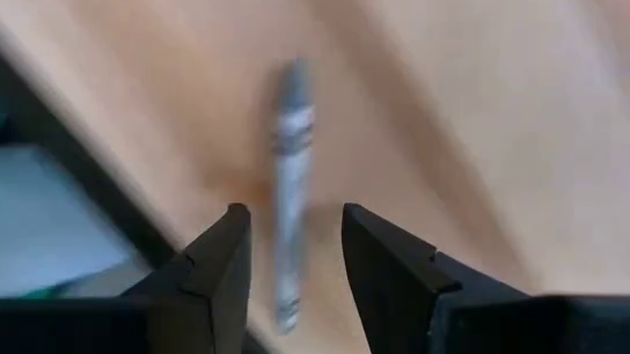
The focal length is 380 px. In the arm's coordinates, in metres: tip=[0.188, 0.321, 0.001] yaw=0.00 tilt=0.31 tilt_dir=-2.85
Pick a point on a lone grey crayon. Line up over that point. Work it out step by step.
Lone grey crayon: pixel (292, 167)
Going straight down, the gripper lands at: (308, 204)
Error right in the image ≈ -0.005 m
Error up in the image ≈ 0.013 m
Image right, in the arm's axes = (cos(yaw), sin(yaw)) = (cos(0.00), sin(0.00)) = (1.000, 0.000)
Image up, in the arm's axes = (-sin(yaw), cos(yaw)) = (0.000, 1.000)
Move = error right × image right + error up × image up = -0.005 × (1.000, 0.000) + 0.013 × (0.000, 1.000) = (-0.005, 0.013) m
Goal = tip + move = (0.188, 0.321) + (-0.005, 0.013) = (0.183, 0.334) m
Distance to move = √((-0.005)² + 0.013²) = 0.014 m
Already lined up (within 0.02 m)? 0.014 < 0.02, so yes
